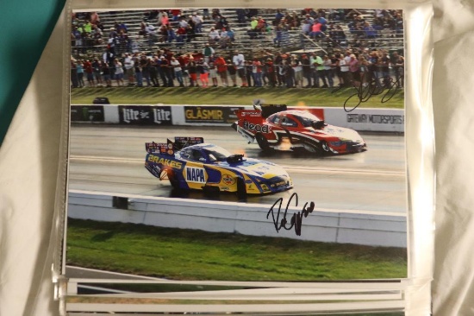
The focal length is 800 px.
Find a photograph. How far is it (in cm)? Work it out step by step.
Position in the image: (234, 152)
Opposite edges: (69, 167), (405, 139)
Apparent span = √((405 − 69)² + (167 − 139)²) = 337 px
Physical span ≈ 25.2 cm
Depth = focal length × physical span / apparent span = 800 × 25.2 / 337 = 59.8 cm
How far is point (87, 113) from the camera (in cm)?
60.7
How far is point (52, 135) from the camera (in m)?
0.628
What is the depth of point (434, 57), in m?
0.615
